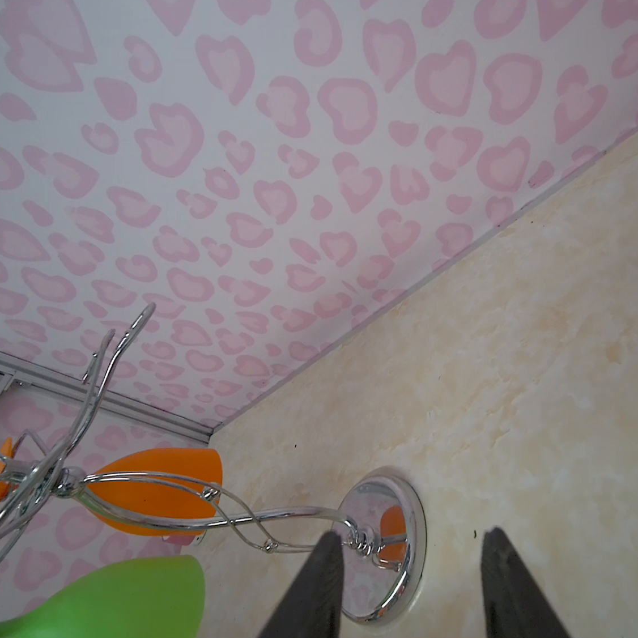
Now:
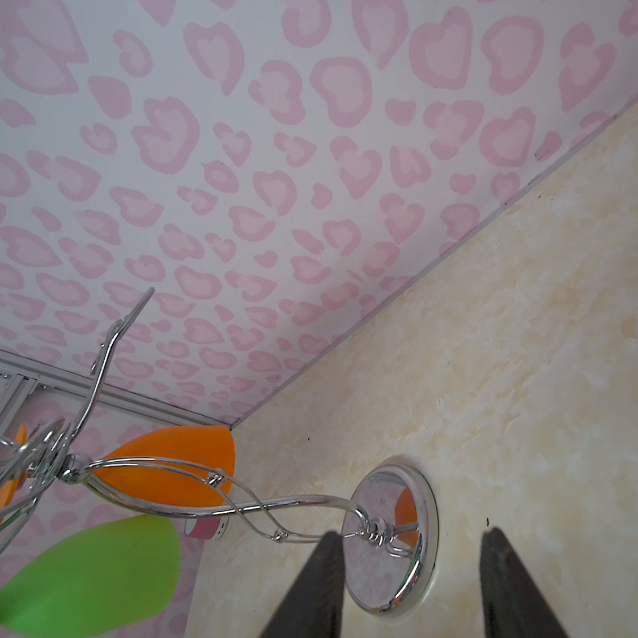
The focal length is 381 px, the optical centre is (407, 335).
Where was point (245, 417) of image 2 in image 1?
[228, 421]
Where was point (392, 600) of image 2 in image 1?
[378, 610]
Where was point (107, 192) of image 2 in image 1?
[104, 191]
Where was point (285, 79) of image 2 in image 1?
[293, 95]
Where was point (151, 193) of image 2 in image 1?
[149, 194]
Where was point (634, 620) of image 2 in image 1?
[613, 631]
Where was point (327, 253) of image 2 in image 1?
[323, 263]
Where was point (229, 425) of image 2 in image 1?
[211, 429]
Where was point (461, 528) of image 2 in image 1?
[449, 539]
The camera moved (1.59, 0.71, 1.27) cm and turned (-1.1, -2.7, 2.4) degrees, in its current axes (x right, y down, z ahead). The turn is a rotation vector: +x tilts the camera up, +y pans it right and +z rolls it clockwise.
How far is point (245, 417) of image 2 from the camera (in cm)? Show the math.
Match in image 1: (228, 421)
Lens distortion: small
With the camera's turn undone = (228, 421) rotated by (1.1, 2.7, -2.4) degrees = (254, 419)
Disparity in x = 254 − 245 = 9 px, too small to triangulate
Depth ≈ 92.3 cm
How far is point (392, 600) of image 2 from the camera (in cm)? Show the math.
Match in image 1: (378, 610)
Lens distortion: small, but non-square pixels can throw off triangulation
Depth ≈ 38.4 cm
